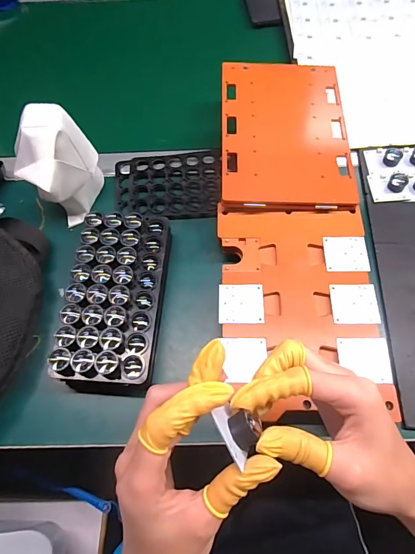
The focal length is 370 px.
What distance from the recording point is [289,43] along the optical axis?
24.04 inches

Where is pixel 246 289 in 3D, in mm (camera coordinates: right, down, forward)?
(42, 14, 400)

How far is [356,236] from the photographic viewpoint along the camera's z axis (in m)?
0.422

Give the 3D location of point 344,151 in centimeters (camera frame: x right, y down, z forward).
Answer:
(17.1, -15.6, 45.6)

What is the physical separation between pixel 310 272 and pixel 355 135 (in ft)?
0.826

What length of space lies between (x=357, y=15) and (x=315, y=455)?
0.710m

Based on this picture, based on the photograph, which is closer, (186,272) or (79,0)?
(186,272)

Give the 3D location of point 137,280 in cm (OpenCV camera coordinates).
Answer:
(-7.8, 0.3, 40.4)

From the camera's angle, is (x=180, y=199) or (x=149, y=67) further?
(x=149, y=67)

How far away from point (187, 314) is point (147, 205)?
15.9 centimetres

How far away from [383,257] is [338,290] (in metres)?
0.095

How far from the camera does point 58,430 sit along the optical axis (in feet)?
1.360

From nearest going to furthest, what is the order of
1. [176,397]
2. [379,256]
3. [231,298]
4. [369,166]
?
[176,397] < [231,298] < [379,256] < [369,166]

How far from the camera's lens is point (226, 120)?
0.472 m

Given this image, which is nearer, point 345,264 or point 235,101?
point 345,264

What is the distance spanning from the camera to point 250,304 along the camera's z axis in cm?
39.2

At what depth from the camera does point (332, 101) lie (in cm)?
49.2

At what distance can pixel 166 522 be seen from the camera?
0.213 meters

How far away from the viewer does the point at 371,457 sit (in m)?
0.224

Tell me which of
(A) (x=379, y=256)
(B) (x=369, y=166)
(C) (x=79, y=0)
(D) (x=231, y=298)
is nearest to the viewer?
(D) (x=231, y=298)

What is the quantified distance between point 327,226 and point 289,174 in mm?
79

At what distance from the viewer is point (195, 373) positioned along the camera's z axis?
225 millimetres

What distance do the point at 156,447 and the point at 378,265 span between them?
34.8cm
